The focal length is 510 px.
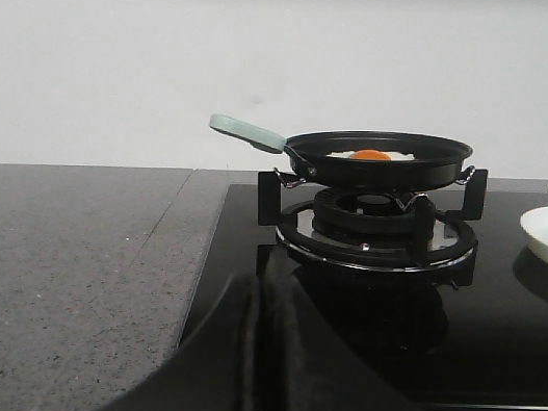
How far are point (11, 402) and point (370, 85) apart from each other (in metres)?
0.593

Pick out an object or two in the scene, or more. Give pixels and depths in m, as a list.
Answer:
- pale green handle (245,132): 0.388 m
- black frying pan (381,162): 0.382 m

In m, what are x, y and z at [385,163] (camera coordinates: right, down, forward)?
(0.083, -0.031, 0.382)

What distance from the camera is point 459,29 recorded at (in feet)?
2.266

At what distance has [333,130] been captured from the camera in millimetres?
736

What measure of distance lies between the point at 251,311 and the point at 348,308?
257 mm

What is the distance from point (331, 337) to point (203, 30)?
664 mm

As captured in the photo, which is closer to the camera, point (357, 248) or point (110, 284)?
point (110, 284)

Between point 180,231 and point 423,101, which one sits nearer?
point 180,231

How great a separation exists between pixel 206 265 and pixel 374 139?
0.761 ft

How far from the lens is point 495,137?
73.7cm

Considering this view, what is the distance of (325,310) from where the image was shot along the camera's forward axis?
0.345m

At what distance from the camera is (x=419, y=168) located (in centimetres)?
38.6

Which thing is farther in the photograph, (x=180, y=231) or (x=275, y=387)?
(x=180, y=231)

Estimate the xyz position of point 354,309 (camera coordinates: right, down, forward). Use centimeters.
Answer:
(5.4, 7.0, 34.9)

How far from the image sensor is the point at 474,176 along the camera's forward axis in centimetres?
47.9

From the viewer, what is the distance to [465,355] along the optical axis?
0.301 metres

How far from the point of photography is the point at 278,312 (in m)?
0.103
